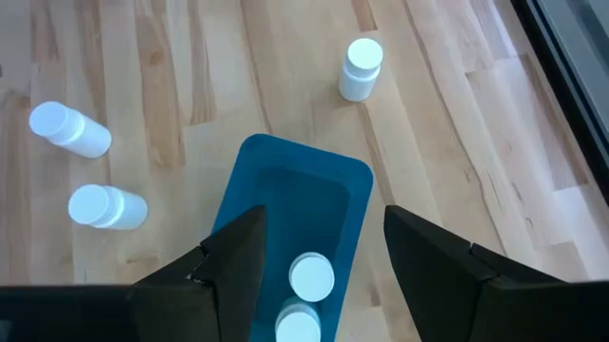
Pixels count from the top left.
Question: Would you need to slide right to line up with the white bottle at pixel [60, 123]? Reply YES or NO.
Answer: NO

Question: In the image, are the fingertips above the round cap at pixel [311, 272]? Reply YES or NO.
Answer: YES

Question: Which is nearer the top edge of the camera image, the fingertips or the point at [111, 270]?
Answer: the fingertips

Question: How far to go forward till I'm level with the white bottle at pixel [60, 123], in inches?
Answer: about 7.7 inches

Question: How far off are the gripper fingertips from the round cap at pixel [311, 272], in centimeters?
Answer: about 15.4 centimeters

